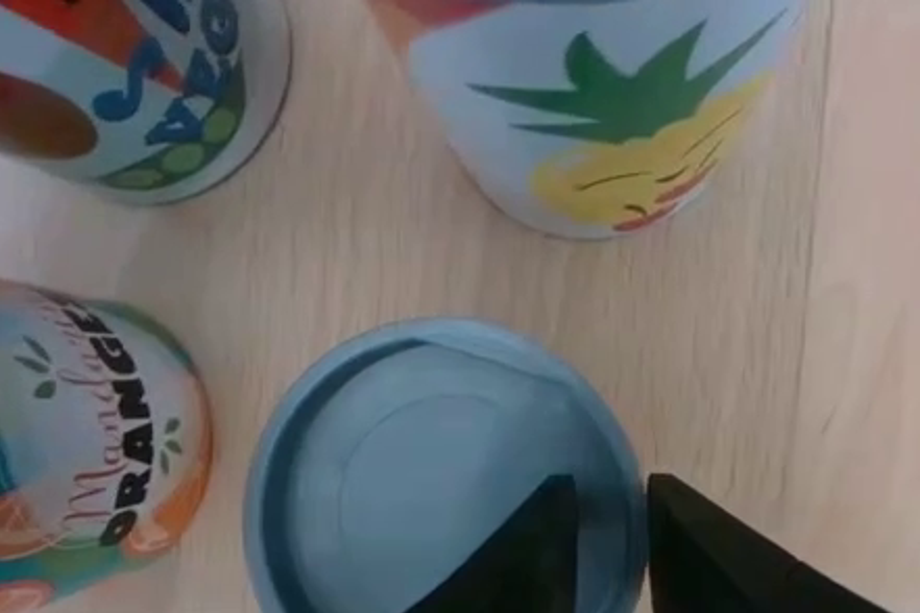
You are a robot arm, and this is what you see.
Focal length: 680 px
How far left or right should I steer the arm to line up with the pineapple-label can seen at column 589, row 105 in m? Left 0.005 m
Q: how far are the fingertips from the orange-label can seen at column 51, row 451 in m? 0.084 m
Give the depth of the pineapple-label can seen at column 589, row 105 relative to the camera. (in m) 0.074 m
